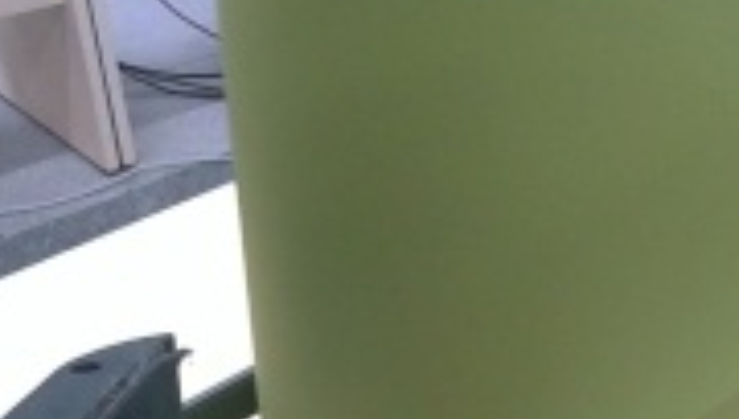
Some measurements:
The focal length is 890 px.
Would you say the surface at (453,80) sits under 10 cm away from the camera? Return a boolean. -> true
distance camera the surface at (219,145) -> 180.2 cm
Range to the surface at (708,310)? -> 8.3 cm
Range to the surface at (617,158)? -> 7.3 cm
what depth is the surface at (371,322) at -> 8.7 cm
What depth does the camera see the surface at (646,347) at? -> 8.3 cm
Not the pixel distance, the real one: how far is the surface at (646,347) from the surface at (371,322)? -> 2.7 cm
